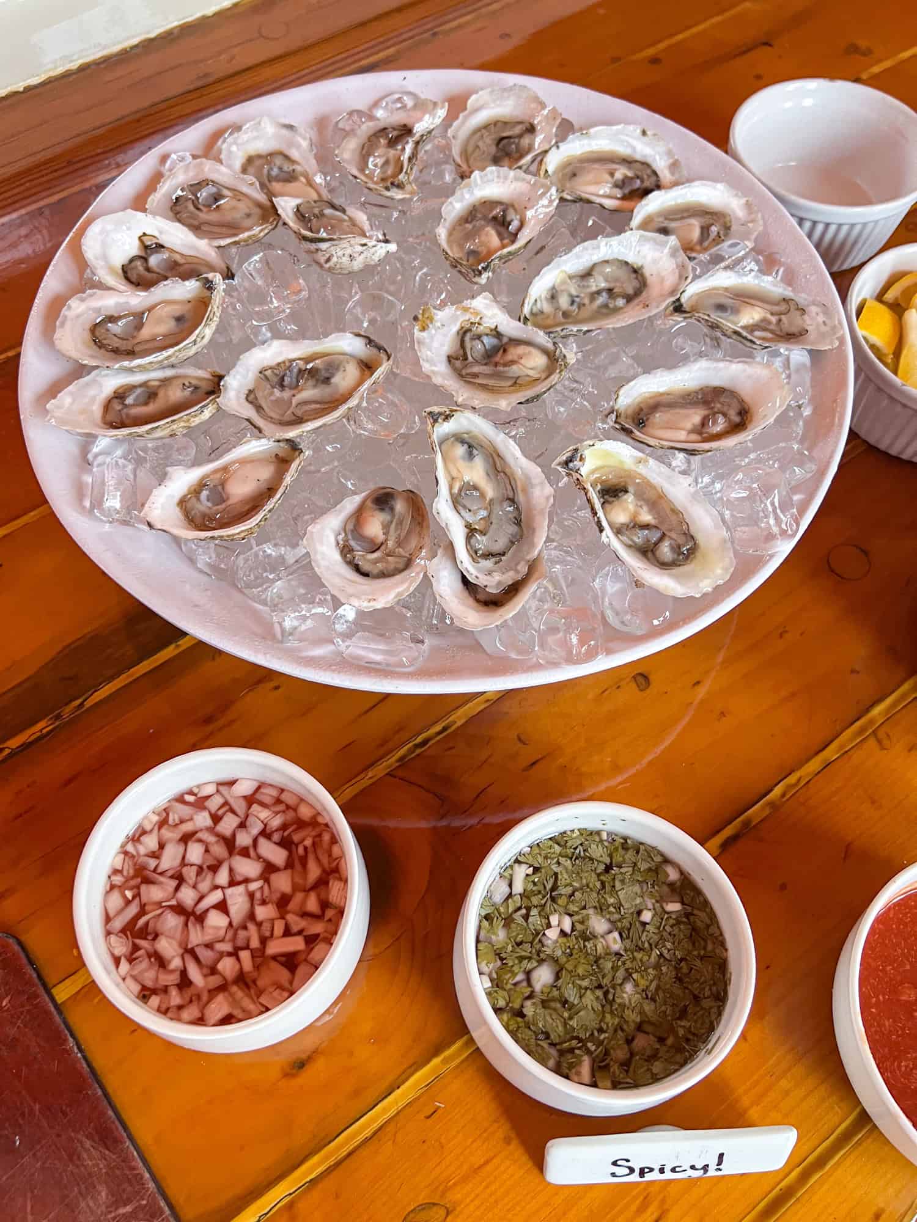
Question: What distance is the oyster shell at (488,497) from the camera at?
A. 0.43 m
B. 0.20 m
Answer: A

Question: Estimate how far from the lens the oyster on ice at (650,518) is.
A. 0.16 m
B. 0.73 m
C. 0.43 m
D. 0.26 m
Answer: C

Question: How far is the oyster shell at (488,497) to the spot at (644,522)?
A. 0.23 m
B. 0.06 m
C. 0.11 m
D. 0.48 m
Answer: B

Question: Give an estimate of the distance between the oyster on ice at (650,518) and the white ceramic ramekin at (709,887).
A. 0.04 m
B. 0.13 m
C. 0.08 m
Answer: B

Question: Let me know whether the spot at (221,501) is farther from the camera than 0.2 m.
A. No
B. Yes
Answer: B

